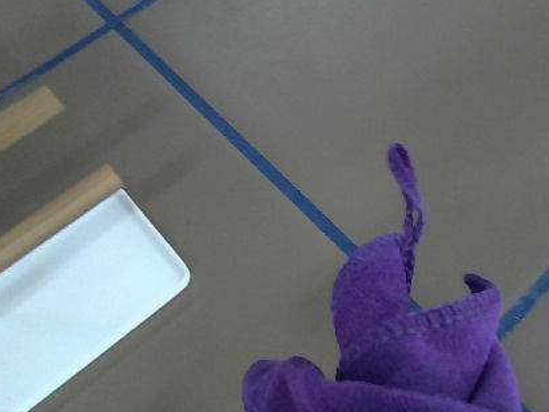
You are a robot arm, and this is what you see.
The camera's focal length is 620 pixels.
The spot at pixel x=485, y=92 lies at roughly 458 mm from the camera.
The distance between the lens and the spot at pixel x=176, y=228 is 443 mm.
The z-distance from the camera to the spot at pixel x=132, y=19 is 551 mm.
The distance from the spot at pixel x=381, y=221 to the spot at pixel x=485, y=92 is 135 mm.
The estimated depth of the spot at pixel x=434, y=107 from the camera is 459 mm.
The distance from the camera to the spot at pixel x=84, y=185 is 341 mm.
